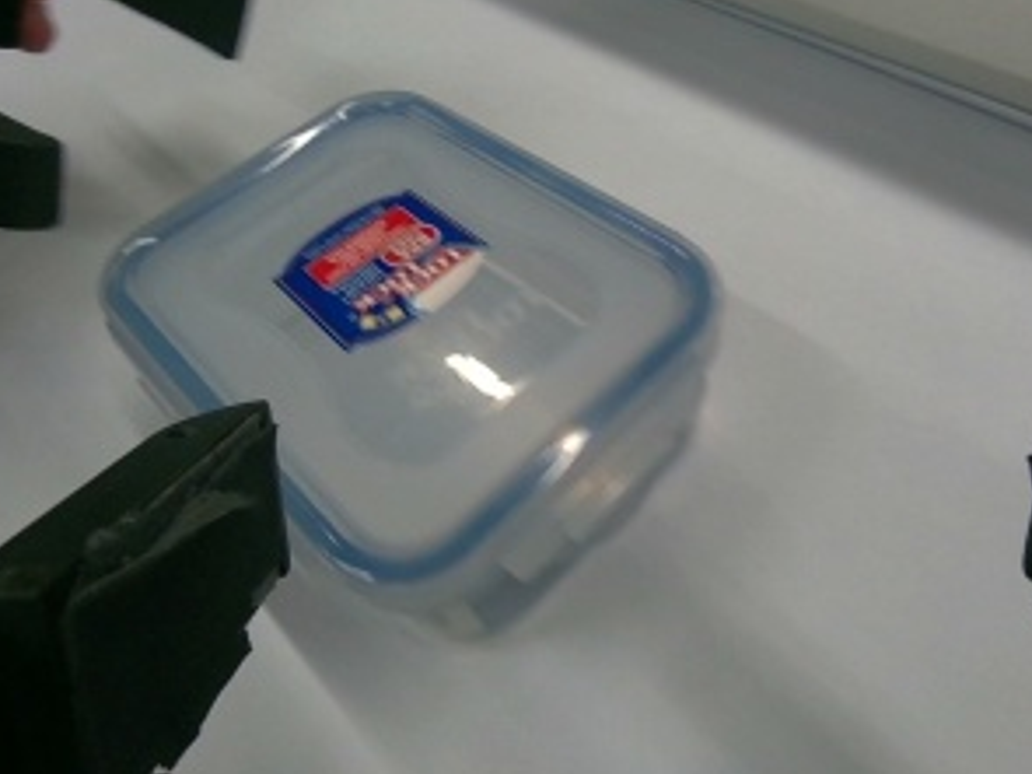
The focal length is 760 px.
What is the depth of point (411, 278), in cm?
15.6
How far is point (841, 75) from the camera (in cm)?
26.0
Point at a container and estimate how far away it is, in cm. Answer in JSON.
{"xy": [400, 285], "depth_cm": 15.5}
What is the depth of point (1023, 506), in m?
0.166
